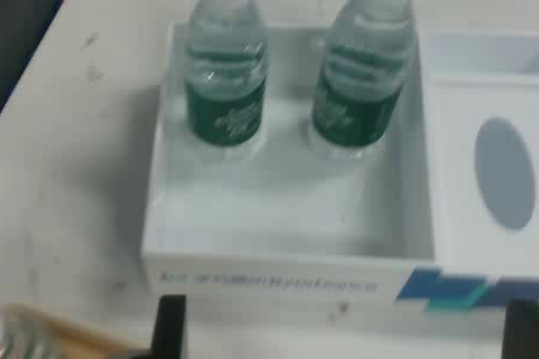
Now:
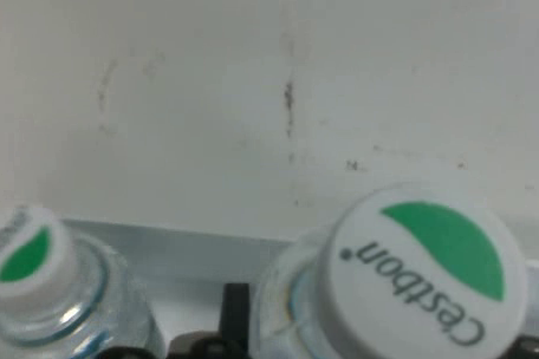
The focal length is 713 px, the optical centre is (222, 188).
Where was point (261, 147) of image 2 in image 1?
[302, 8]
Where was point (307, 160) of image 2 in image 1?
[333, 14]
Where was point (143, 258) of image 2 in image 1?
hidden
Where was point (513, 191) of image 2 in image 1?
[465, 26]
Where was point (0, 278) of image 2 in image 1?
out of view
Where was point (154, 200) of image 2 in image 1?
hidden
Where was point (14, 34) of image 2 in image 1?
out of view
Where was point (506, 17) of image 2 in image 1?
out of view
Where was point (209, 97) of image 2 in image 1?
out of view
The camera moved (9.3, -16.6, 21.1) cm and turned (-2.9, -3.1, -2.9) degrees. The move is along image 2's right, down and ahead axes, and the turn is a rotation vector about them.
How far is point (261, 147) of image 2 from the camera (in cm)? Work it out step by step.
In image 1: (302, 8)
Lens distortion: small
Without the rotation = (302, 8) rotated by (2.9, 3.1, 2.9) degrees = (353, -27)
Parallax in y = -27 − 147 = -174 px
Pixels from centre = -27 − 188 = -215 px
Depth = (focal length × move down − pixels from centre × move ahead) ÷ parallax = (713 × (-16.6) − (-215) × 21.1) ÷ (-174) = (-11835.8 − (-4536.5)) ÷ (-174) = -7299.3 ÷ (-174) = 42.0 cm
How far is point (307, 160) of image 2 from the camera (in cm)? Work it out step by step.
In image 1: (333, 14)
Lens distortion: small
Without the rotation = (333, 14) rotated by (2.9, 3.1, 2.9) degrees = (385, -20)
Parallax in y = -20 − 160 = -180 px
Pixels from centre = -20 − 188 = -208 px
Depth = (focal length × move down − pixels from centre × move ahead) ÷ parallax = (713 × (-16.6) − (-208) × 21.1) ÷ (-180) = (-11835.8 − (-4388.8)) ÷ (-180) = -7447 ÷ (-180) = 41.4 cm
